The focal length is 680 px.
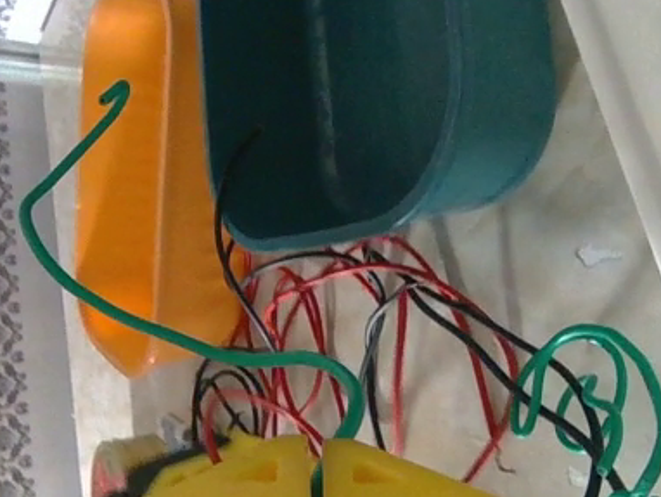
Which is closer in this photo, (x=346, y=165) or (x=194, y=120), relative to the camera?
(x=346, y=165)

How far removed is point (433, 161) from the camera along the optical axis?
0.658 ft

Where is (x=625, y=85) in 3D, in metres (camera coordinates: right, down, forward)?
(0.067, -0.037, 0.155)

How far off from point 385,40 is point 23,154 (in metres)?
0.700

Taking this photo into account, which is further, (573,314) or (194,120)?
(194,120)

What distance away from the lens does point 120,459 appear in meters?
0.519

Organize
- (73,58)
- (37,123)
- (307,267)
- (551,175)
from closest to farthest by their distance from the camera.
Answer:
(551,175)
(307,267)
(73,58)
(37,123)

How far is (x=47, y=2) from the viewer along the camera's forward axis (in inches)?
31.72

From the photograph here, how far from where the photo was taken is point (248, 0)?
33.1 centimetres

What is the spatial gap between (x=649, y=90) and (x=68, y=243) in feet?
2.301

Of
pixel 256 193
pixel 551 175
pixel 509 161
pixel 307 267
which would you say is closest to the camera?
pixel 509 161

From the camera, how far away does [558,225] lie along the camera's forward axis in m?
0.244

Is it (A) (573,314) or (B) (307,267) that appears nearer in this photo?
(A) (573,314)

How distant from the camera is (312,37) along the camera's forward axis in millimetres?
347

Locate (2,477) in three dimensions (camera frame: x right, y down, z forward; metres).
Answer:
(-0.364, 0.253, 0.750)

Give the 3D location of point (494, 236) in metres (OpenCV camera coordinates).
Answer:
(0.064, -0.005, 0.268)

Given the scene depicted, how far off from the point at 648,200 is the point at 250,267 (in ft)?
0.952

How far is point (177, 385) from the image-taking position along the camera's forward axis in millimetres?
517

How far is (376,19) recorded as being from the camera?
0.315m

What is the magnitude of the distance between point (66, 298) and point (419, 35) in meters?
0.598

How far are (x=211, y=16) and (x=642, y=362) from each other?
23.6cm

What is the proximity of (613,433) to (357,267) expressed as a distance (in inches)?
5.31

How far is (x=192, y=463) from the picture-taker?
243mm
